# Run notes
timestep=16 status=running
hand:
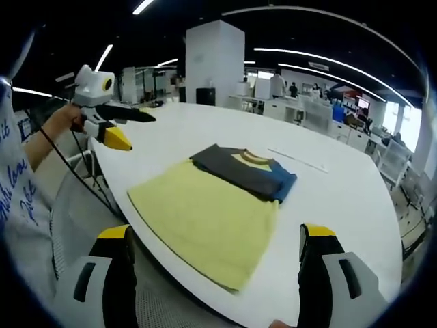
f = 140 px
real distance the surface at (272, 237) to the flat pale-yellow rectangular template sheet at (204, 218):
0.15 metres
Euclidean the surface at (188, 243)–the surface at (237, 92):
2.79 metres
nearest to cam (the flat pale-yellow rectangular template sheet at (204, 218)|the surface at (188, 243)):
the surface at (188, 243)
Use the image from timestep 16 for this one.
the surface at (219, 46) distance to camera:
2.22 metres
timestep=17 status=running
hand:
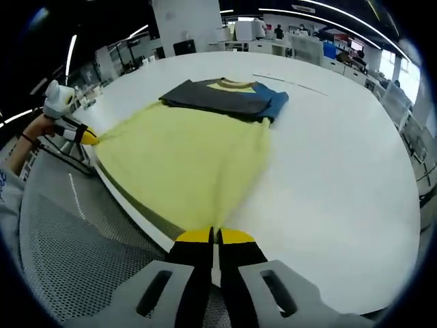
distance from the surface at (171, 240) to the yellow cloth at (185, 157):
0.13 metres
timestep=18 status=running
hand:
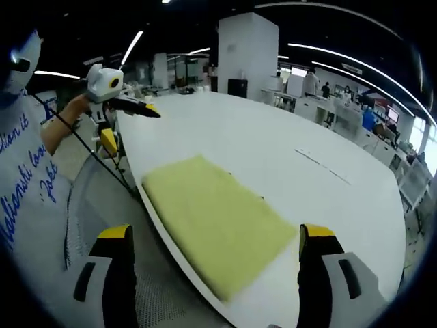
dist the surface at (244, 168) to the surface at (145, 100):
1.22 metres
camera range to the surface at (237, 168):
0.44 metres
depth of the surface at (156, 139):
0.60 metres
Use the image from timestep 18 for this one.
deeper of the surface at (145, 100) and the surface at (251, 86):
the surface at (251, 86)
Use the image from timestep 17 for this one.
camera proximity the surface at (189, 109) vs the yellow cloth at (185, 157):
the yellow cloth at (185, 157)
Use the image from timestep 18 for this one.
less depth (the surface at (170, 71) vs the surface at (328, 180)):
the surface at (328, 180)
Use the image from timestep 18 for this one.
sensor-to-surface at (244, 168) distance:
0.44 metres
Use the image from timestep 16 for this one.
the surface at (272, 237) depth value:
0.26 metres
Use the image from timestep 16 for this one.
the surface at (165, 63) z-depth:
4.85 metres
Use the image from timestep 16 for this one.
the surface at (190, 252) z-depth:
0.23 metres
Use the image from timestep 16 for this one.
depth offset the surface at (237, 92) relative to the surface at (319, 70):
-1.38 metres
